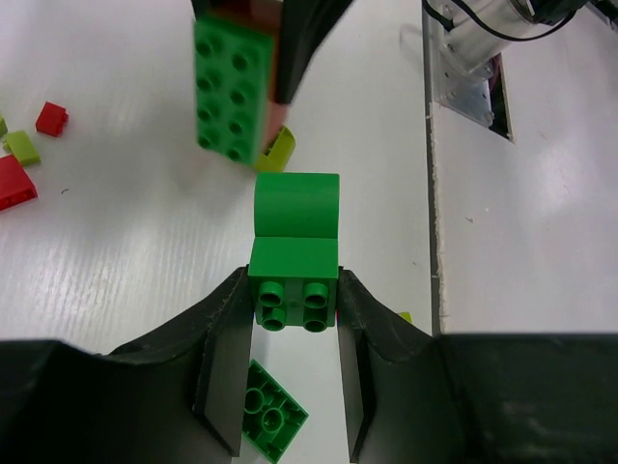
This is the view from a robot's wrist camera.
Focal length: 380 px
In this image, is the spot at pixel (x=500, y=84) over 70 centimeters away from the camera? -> Nope
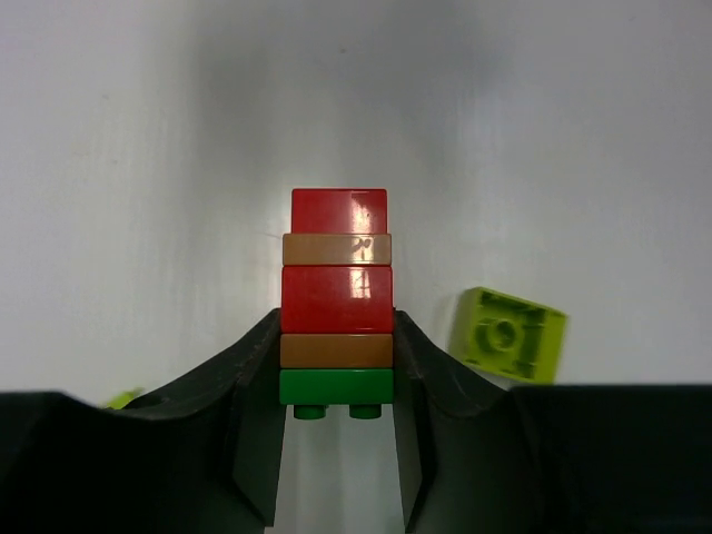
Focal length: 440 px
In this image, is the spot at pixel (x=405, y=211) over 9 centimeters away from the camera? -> Yep
